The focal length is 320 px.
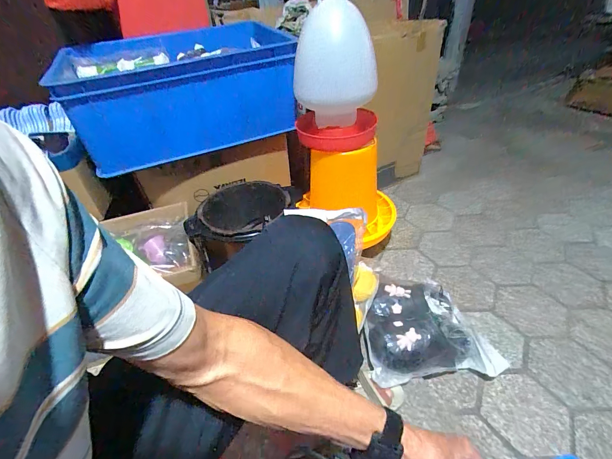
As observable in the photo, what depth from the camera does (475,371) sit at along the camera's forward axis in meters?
0.748

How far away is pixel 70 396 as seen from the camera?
0.712 feet

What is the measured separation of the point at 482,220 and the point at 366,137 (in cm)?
64.4

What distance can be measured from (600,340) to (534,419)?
31.2 centimetres

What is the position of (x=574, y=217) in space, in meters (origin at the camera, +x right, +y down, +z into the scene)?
(1.006, -0.047, 1.208)

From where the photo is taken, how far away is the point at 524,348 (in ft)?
2.655

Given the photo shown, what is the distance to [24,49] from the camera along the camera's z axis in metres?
0.809

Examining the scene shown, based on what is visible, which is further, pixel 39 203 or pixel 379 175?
pixel 379 175

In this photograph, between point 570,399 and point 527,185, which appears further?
point 527,185

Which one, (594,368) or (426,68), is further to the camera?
(426,68)

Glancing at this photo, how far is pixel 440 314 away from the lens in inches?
32.46

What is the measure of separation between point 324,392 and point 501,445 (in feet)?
1.823

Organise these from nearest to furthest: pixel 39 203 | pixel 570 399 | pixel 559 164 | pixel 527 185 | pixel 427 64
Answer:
pixel 39 203 → pixel 570 399 → pixel 427 64 → pixel 527 185 → pixel 559 164

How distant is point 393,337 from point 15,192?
2.308 ft

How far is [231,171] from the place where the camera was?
0.970m

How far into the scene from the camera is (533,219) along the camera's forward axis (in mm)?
1199

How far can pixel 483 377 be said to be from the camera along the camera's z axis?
74.6cm

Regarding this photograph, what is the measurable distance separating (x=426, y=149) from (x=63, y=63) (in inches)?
59.38

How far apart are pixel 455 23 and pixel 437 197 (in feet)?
3.459

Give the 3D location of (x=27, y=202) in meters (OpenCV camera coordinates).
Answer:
(-0.155, -0.015, 0.177)

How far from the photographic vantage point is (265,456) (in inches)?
26.21

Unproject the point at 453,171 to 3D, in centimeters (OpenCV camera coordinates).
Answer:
(68.9, -27.2, 150.5)

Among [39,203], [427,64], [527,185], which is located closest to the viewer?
[39,203]
